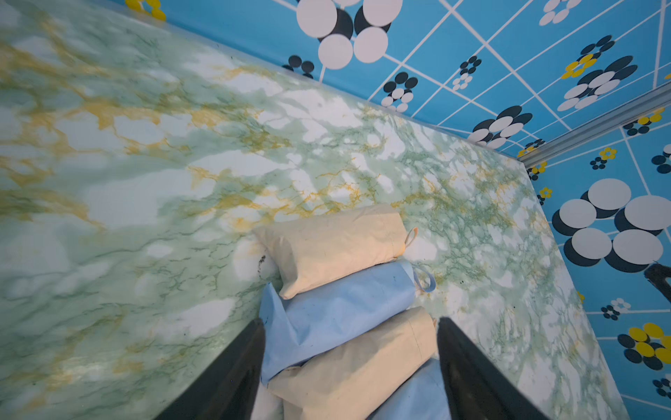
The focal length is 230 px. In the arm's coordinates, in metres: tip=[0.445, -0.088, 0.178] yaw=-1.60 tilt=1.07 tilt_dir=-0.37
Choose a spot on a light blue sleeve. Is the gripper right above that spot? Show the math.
Light blue sleeve: at (315, 321)
Going straight down, the gripper lands at: (254, 333)
Error right in the image ≈ 0.039 m
Error up in the image ≈ 0.008 m
Image right, in the arm's axes = (cos(yaw), sin(yaw)) = (cos(-1.60), sin(-1.60)) = (-0.029, -1.000)
Image up, in the arm's axes = (-sin(yaw), cos(yaw)) = (1.000, -0.029)
Move = error right × image right + error up × image up = 0.039 × (-0.029, -1.000) + 0.008 × (1.000, -0.029) = (0.007, -0.039) m
Target = tip + move = (0.445, -0.088) + (0.007, -0.039) = (0.452, -0.127) m
Distance to move = √(0.007² + (-0.039)²) = 0.040 m
Lined up (within 0.02 m)? 0.040 ≥ 0.02, so no
